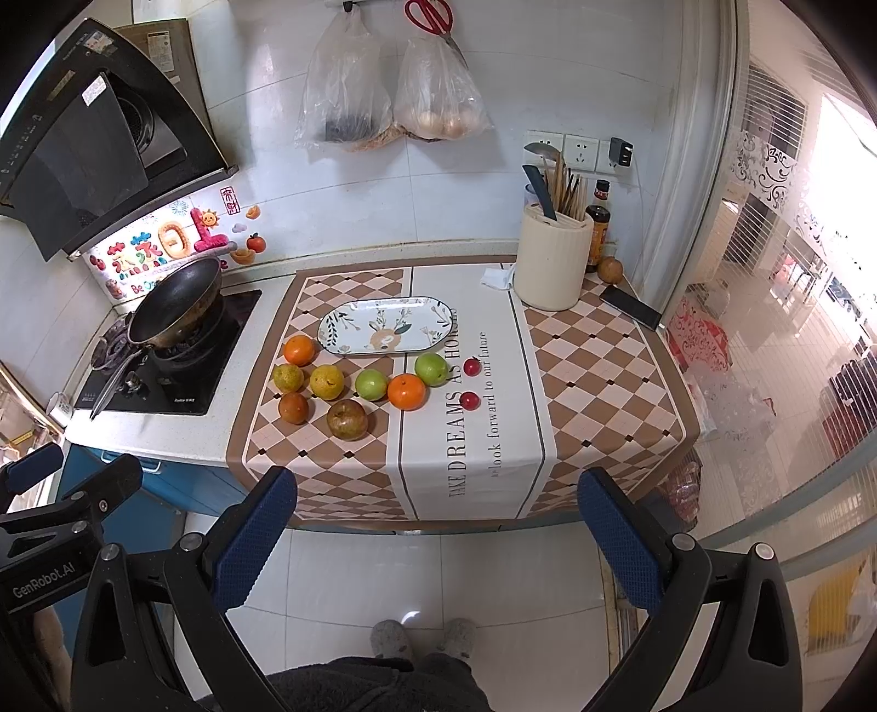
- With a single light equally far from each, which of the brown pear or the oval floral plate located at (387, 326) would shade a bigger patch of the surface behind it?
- The oval floral plate
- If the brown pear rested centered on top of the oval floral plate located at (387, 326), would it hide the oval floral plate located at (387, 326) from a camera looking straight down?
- No
